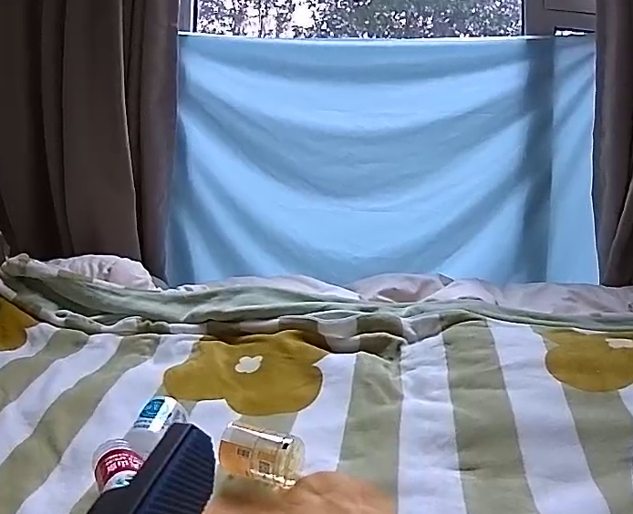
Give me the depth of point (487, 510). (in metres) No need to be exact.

0.5

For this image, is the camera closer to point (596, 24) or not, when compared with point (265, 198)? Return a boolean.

true

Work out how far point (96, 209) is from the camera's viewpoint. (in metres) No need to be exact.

1.2

